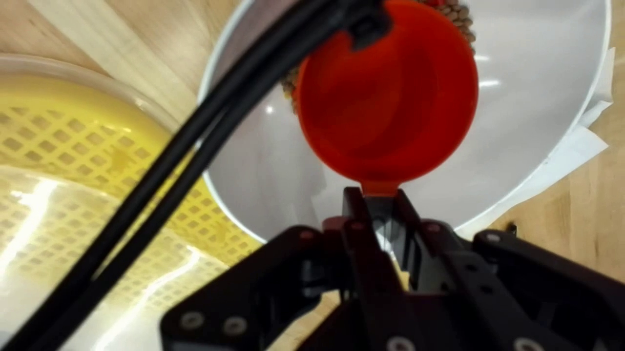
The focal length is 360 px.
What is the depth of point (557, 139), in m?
0.181
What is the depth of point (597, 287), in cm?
9.7
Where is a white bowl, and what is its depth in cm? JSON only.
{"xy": [527, 112], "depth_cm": 18.8}
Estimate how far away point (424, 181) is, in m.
0.222
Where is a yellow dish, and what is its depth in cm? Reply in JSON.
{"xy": [59, 142], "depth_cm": 18.7}
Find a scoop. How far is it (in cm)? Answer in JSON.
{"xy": [385, 98], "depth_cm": 18.5}
